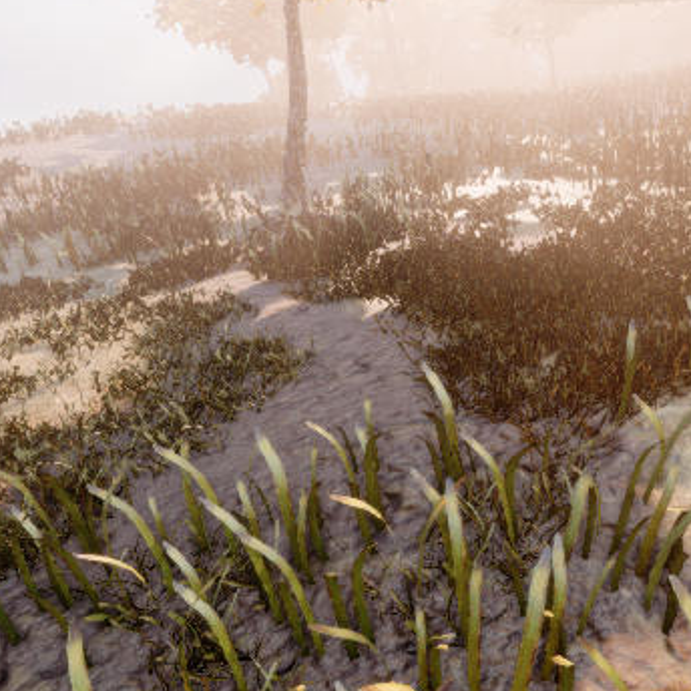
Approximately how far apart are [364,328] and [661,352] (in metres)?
4.69

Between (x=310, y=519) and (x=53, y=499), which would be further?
(x=53, y=499)

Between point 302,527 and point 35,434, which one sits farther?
point 35,434

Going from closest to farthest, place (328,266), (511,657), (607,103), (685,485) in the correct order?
1. (511,657)
2. (685,485)
3. (328,266)
4. (607,103)

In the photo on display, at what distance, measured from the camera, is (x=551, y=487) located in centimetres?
484

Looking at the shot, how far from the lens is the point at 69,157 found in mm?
38501

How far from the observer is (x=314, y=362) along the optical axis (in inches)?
355

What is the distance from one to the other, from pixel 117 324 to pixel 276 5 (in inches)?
1487

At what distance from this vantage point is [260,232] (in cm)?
1821

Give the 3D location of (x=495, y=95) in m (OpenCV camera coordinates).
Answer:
(9.26, -14.86, 40.29)

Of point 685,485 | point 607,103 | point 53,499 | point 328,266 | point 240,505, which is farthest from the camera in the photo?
point 607,103

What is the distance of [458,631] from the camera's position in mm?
3554

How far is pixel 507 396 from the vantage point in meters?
6.21

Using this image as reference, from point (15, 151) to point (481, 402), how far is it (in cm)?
4338

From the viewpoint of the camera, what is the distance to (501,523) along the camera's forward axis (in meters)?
4.45

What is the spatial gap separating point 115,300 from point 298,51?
8029 mm

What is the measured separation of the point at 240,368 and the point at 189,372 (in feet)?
4.07

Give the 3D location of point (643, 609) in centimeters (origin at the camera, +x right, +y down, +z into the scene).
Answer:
(189, 167, 372)

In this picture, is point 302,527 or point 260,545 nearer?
point 260,545

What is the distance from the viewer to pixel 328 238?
1477cm

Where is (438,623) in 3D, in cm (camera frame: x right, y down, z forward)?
(56, 167, 364)

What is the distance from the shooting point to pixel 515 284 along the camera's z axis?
941cm

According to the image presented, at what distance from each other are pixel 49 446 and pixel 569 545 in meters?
6.08
